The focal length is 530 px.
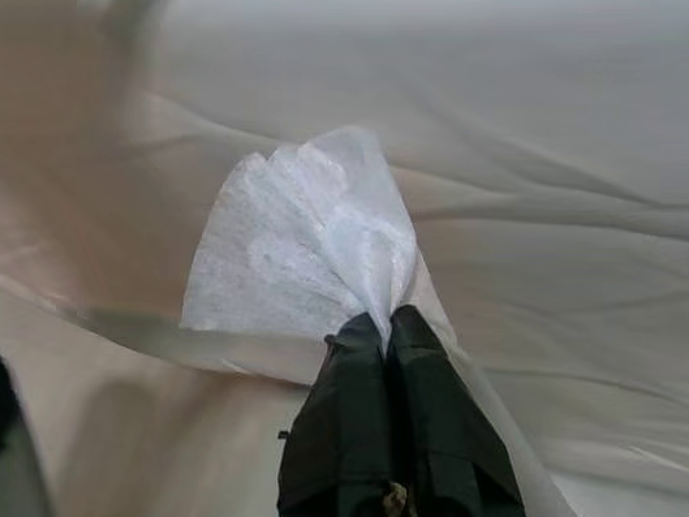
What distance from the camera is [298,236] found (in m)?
0.116

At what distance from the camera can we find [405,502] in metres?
0.065

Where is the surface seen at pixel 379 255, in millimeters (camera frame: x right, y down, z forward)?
(7, 0, 110)

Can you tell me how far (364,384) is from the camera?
7.6cm

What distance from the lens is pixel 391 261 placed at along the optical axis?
10.8cm

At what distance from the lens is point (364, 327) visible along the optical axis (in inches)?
3.92

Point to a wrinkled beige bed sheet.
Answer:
(588, 223)

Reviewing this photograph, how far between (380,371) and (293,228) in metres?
0.046

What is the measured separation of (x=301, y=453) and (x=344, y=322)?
0.041 meters

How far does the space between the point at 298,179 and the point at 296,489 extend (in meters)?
0.069

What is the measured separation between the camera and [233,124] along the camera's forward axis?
0.169 meters

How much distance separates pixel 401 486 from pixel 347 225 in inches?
2.33

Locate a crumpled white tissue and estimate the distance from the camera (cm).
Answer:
[300,248], 11.7 cm

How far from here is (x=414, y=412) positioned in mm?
71

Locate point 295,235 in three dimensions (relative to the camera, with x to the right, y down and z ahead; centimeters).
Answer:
(-1.1, -0.5, 11.7)

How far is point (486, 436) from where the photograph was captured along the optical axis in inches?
2.82
